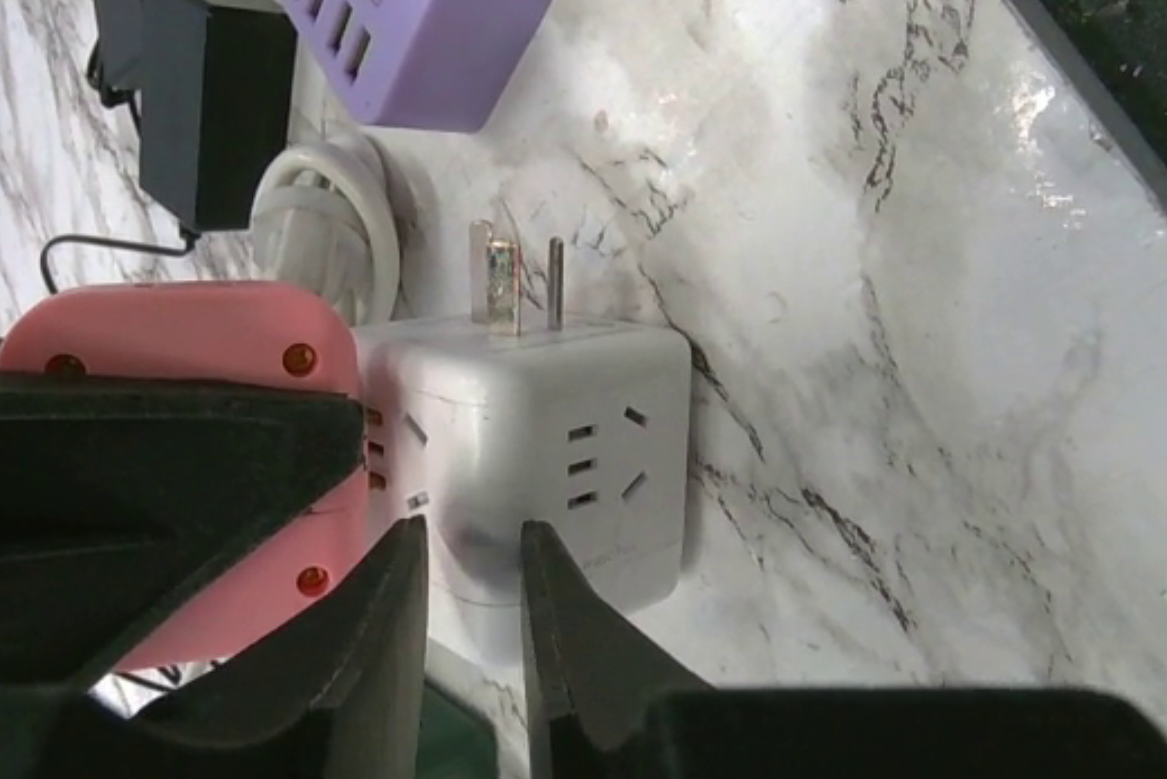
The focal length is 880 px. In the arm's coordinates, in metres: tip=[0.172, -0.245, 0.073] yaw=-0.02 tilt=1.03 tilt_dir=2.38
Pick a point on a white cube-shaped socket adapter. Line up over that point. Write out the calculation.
White cube-shaped socket adapter: at (548, 425)
Going straight down, the gripper lands at: (578, 511)
Offset right in the picture ≈ 0.003 m
Offset up in the picture ≈ 0.019 m
Picture right, in the arm's axes = (cos(yaw), sin(yaw)) = (cos(-0.02), sin(-0.02)) = (1.000, -0.020)
Picture up, in the arm's axes = (-sin(yaw), cos(yaw)) = (0.020, 1.000)
Move = offset right × picture right + offset up × picture up = 0.003 × (1.000, -0.020) + 0.019 × (0.020, 1.000) = (0.003, 0.019) m
Target = tip + move = (0.172, -0.245) + (0.003, 0.019) = (0.175, -0.226) m
Length of the move = √(0.003² + 0.019²) = 0.019 m
Lined up to begin with (within 0.02 m)? 0.019 < 0.02, so yes
